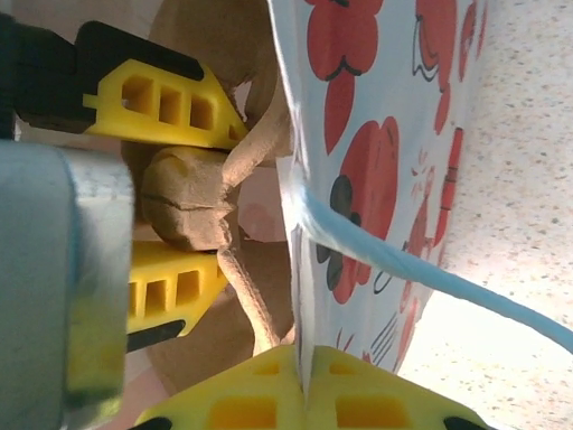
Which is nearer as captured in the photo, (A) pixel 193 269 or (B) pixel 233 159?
(B) pixel 233 159

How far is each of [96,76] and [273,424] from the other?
0.094 meters

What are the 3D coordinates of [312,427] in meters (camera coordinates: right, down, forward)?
(0.004, 0.029, 0.061)

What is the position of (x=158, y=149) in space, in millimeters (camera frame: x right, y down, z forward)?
(-42, -21, 143)

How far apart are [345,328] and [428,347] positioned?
9.60 inches

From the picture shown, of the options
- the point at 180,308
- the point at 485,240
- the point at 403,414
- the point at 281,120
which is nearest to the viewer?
the point at 403,414

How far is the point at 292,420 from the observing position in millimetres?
62

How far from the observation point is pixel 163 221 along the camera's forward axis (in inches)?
5.61

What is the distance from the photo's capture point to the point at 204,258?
0.146 metres

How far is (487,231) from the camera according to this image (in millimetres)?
300

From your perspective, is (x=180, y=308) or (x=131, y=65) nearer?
(x=131, y=65)

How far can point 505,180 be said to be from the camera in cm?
29.0

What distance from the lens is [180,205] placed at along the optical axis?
137 millimetres

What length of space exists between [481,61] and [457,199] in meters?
0.095

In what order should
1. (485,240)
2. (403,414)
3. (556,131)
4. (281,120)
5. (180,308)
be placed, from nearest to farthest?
(403,414) → (281,120) → (180,308) → (556,131) → (485,240)

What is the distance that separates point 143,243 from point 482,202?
0.240m

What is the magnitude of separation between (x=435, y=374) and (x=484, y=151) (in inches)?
6.76

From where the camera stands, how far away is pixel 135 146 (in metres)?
0.145

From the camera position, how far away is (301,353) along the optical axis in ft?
0.257

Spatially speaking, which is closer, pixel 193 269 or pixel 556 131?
pixel 193 269

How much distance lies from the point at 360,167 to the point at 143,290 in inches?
2.84

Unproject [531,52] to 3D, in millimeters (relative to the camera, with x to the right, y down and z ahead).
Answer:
(156, -104, 270)

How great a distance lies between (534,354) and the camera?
0.979 feet
